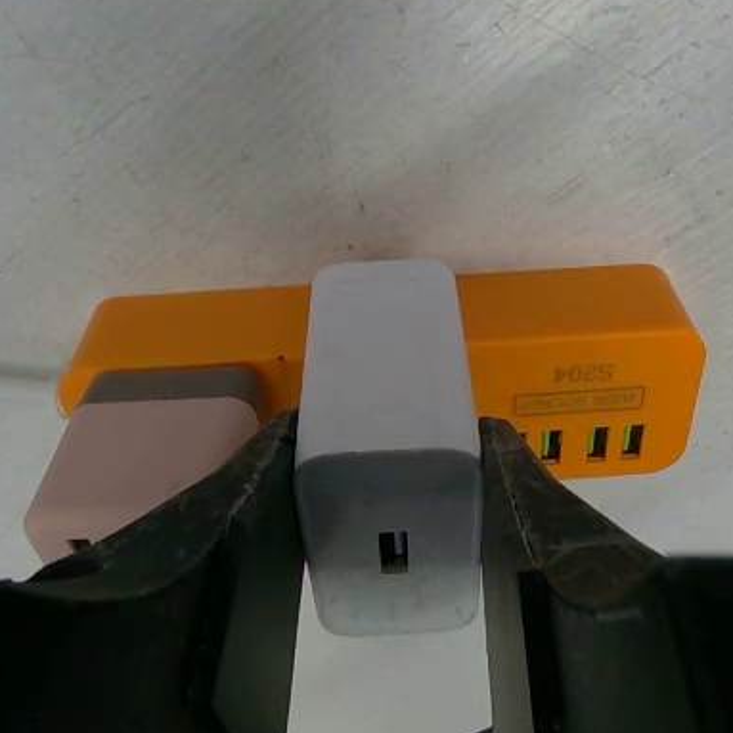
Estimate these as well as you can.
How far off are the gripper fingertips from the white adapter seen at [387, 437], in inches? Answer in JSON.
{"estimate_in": 1.1}
